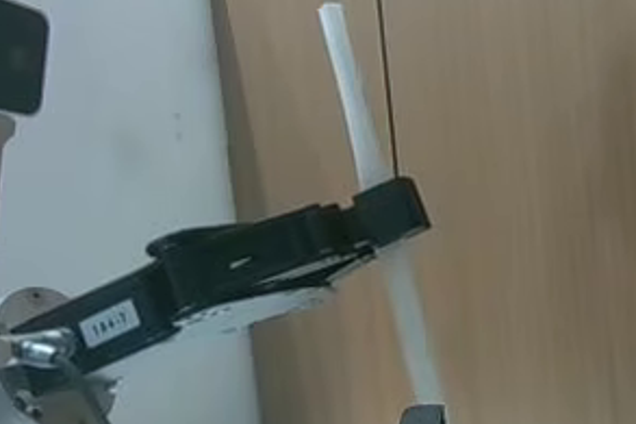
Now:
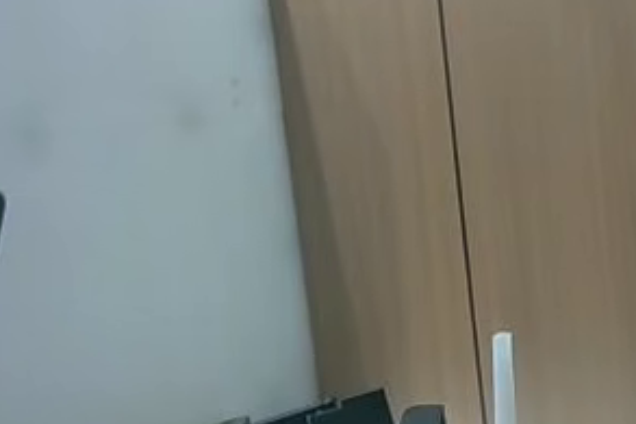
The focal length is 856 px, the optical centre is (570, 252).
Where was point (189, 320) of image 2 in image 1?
hidden
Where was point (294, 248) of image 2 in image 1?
hidden
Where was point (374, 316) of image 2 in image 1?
[315, 353]
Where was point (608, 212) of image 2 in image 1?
[545, 248]
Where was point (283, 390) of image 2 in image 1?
out of view
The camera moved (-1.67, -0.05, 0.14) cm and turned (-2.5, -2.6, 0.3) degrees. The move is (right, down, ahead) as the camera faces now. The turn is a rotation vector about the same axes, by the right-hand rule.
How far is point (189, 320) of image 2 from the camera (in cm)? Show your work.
In image 1: hidden, so can't triangulate
Estimated depth: about 89.8 cm
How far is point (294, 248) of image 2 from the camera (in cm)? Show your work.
In image 1: hidden, so can't triangulate
Estimated depth: about 97.0 cm
